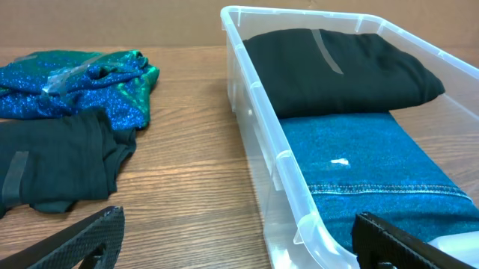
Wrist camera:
In which direction and by how much should the end effector translate sideways to align with the black garment at (385, 82) in metres? Roughly is fine. Use a full sentence. Answer: Relative to the jaws, the side-to-side position of the black garment at (385, 82) is 0.18 m right.
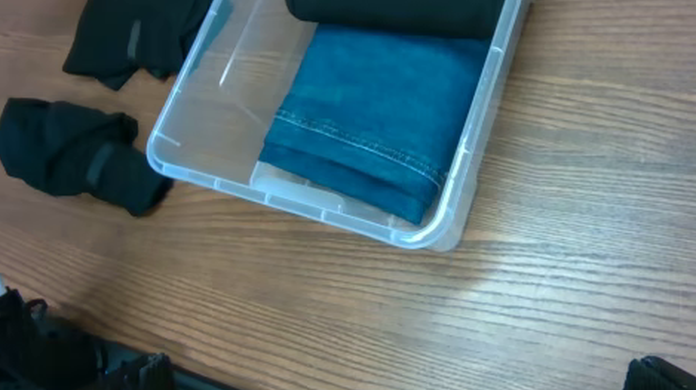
In which direction and by how much should the end effector translate sideways to align with the jeans at (364, 134) in metres? Roughly is fine. Use a full sentence. Answer: Relative to the jaws, the side-to-side position of the jeans at (364, 134) is 0.03 m left.
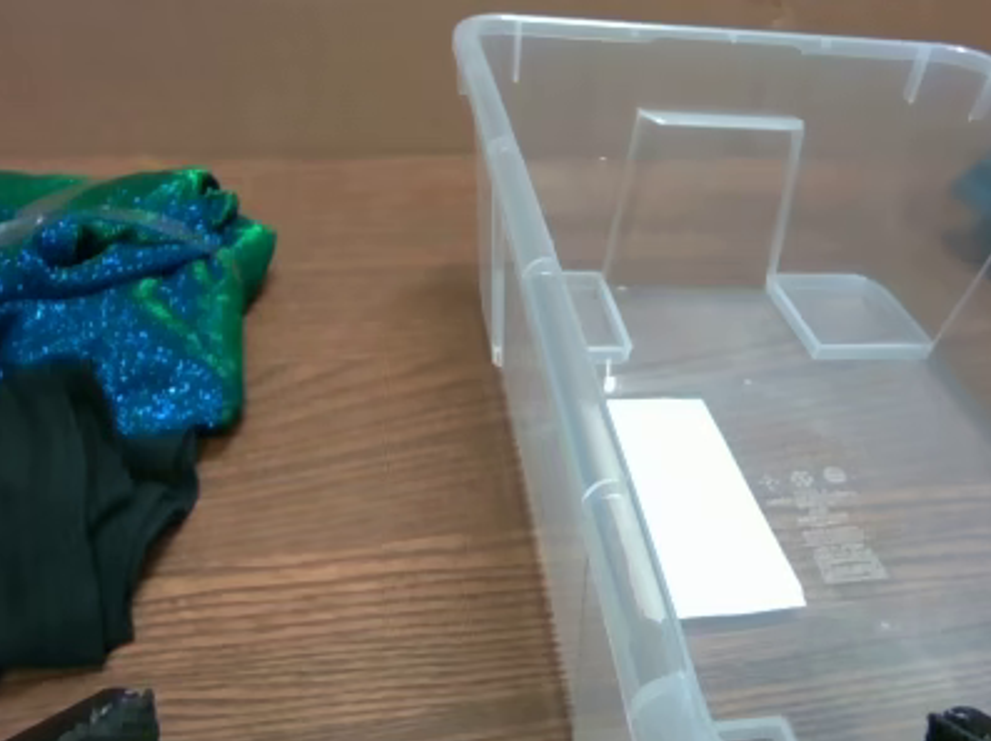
In which direction and by how much should the end effector translate sideways to align with the black garment at (1, 510) in metres? Roughly is fine. Use a full sentence. Answer: Relative to the jaws, the side-to-side position of the black garment at (1, 510) is 0.17 m left.
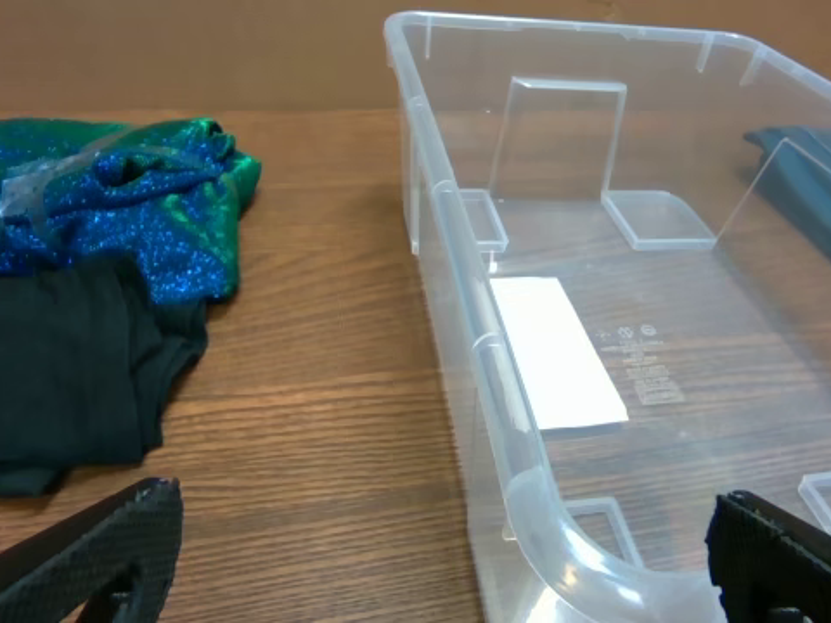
In which direction and by how much should the end effector translate sideways to align with the black garment at (73, 353) in metres? Roughly is fine. Use a full sentence. Answer: Relative to the jaws, the side-to-side position of the black garment at (73, 353) is 0.18 m left.
